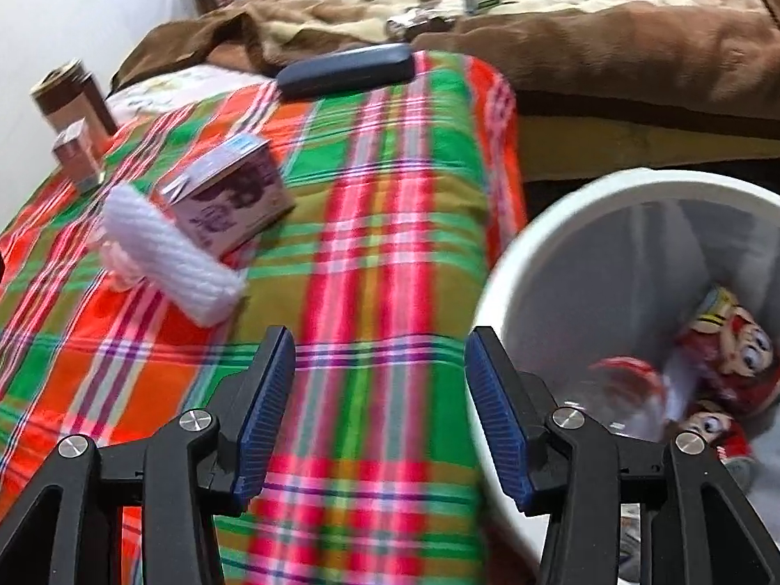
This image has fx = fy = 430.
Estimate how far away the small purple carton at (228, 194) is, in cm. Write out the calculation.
Actual size ≈ 6.0 cm
Endpoints: (201, 156), (257, 234)
Size in the image = sqrt((257 - 201)^2 + (234 - 156)^2) = 96 px
Distance from the camera = focal length * actual size / size in the image = 430 * 6.0 / 96 = 26.9 cm
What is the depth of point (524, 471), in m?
0.067
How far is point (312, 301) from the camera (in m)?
0.215
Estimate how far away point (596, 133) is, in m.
0.599
